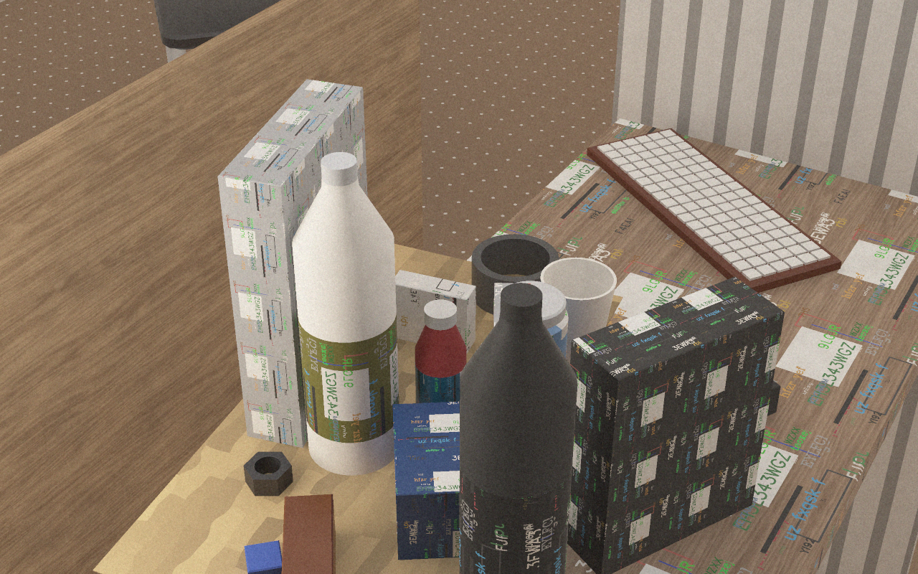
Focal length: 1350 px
Which is at a greater distance from the camera, the bottle located at x=347, y=323 or the keyboard located at x=713, y=211? keyboard
Please estimate how far the nut located at x=267, y=466 lies from the keyboard located at x=713, y=211. Answer in m. Number only. 0.66
What is the distance between the box located at x=427, y=479 and the bottle located at x=347, y=323, measured point to point in m? Number only. 0.15
What's the range from the camera to the box located at x=427, y=479 in m? Number only. 1.15
